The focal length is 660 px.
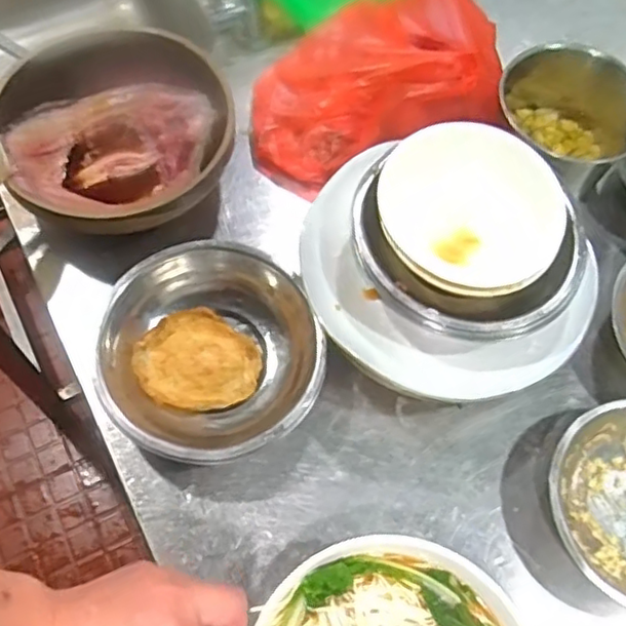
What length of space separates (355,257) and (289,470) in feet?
0.63

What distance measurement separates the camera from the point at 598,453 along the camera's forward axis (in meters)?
0.57

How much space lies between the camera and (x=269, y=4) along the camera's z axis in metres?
0.82

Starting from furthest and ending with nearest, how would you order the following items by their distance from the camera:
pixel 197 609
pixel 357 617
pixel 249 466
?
pixel 249 466 → pixel 357 617 → pixel 197 609

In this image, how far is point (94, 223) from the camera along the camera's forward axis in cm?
55.6

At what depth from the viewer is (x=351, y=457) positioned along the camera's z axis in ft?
1.84

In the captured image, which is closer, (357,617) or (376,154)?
(357,617)

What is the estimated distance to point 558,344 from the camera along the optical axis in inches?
21.63

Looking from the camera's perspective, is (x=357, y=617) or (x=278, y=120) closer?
(x=357, y=617)

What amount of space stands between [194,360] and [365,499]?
0.609ft

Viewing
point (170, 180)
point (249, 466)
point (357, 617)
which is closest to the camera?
point (357, 617)

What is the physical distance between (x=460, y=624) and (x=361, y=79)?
0.47 meters

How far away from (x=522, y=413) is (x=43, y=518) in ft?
3.46

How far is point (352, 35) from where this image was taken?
0.69 meters

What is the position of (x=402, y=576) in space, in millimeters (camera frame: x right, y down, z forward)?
(64, 188, 472)

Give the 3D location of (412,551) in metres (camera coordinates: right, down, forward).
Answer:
(0.071, 0.173, 0.478)

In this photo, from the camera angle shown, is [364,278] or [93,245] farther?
[93,245]

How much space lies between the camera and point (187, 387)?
21.98 inches

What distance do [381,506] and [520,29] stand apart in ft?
1.99

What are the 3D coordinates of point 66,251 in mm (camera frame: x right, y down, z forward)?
(-243, -60, 642)

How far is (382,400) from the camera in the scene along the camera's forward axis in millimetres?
588

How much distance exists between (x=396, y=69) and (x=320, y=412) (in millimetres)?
322

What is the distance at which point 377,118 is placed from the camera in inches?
25.52
